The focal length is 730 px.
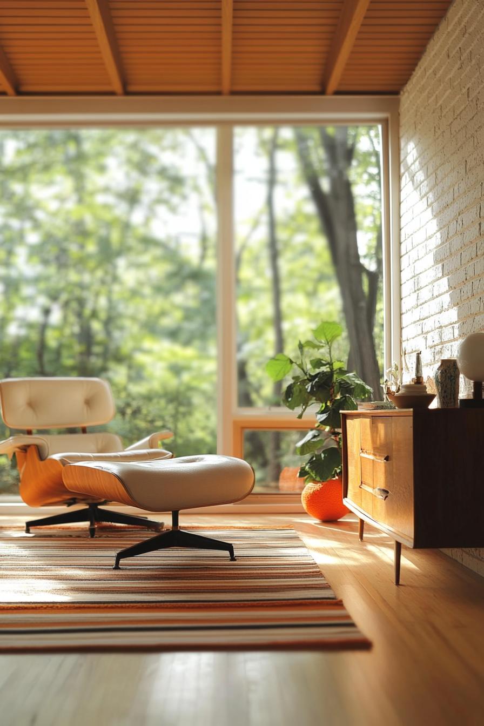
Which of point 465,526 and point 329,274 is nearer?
point 465,526

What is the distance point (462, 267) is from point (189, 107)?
2.29 metres

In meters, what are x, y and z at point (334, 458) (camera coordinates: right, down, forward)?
(0.51, 0.52, 4.03)

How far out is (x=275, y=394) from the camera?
5.89 metres

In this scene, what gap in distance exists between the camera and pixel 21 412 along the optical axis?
397cm

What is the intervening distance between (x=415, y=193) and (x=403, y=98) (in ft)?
2.46

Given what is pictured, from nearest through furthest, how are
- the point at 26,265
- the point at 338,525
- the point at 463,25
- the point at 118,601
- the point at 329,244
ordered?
the point at 118,601, the point at 463,25, the point at 338,525, the point at 329,244, the point at 26,265

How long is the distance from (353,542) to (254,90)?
283 centimetres

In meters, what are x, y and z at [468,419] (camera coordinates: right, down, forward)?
(0.76, 0.19, 2.45)

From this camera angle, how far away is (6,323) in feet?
22.6

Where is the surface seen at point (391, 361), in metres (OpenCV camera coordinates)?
(0.92, -0.01, 4.53)

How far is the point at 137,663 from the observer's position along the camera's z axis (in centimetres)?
182

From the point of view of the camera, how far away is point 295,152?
17.9 feet

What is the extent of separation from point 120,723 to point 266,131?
15.6 ft

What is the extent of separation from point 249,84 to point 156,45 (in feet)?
2.28

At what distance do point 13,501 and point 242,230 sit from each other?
9.16 feet

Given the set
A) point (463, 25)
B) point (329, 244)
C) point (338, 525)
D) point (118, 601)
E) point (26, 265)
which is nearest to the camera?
point (118, 601)

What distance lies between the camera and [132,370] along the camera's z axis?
24.0ft

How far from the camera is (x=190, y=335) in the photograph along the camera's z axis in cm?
751

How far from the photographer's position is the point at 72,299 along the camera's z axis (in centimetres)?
713

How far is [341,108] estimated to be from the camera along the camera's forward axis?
462 centimetres

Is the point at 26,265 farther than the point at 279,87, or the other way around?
the point at 26,265
